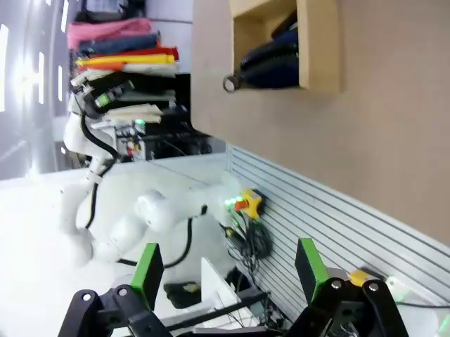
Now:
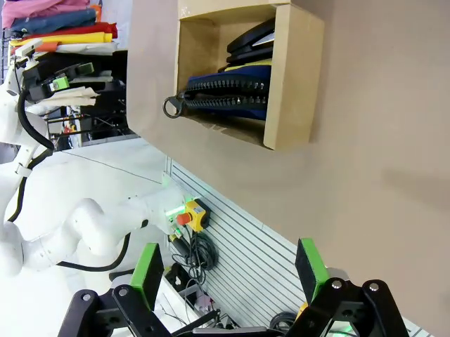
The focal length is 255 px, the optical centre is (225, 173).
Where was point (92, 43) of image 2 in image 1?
[156, 64]
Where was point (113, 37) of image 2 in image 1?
[175, 59]
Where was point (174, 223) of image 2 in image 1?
[231, 213]
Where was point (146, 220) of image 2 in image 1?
[205, 206]
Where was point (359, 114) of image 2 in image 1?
[371, 59]
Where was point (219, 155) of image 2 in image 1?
[271, 126]
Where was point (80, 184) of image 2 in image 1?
[143, 192]
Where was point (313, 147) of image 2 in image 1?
[342, 95]
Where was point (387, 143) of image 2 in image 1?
[395, 75]
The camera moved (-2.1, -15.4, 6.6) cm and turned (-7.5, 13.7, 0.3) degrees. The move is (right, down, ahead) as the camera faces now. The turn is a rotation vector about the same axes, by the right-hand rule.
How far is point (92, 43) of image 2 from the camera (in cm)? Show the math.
Same point in image 1: (156, 64)
Lens distortion: too large to triangulate
Depth ≈ 138.8 cm
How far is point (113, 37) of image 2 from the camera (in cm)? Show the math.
Same point in image 1: (175, 59)
Lens distortion: too large to triangulate
Depth ≈ 151.0 cm
